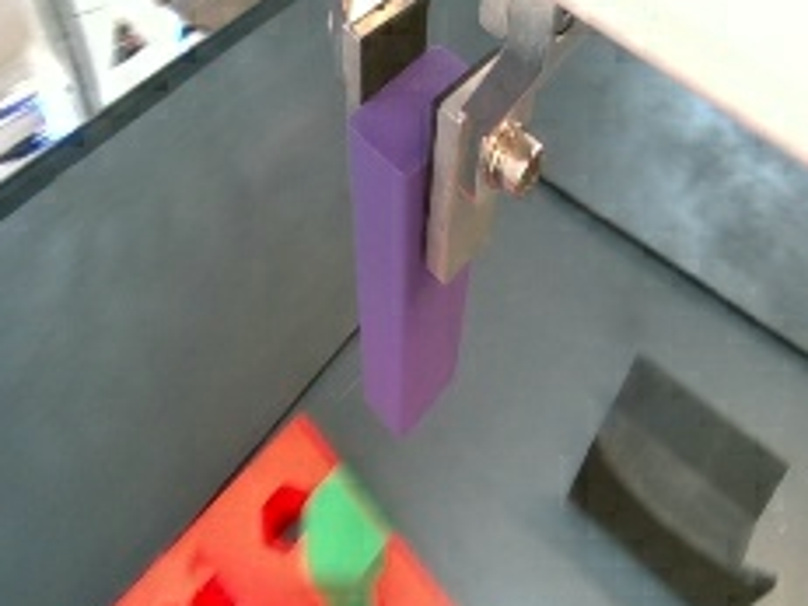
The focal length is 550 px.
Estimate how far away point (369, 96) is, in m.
0.138
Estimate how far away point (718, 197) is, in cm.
51.3
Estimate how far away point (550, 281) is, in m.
0.536
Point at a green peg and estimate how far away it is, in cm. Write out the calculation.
Pixel: (348, 541)
Opposite edges: (306, 553), (383, 553)
Size in pixels = 383 - 306 = 77 px
Actual size ≈ 3.7 cm
Depth = focal length · actual size / size in pixels = 550 · 3.7 / 77 = 26.4 cm
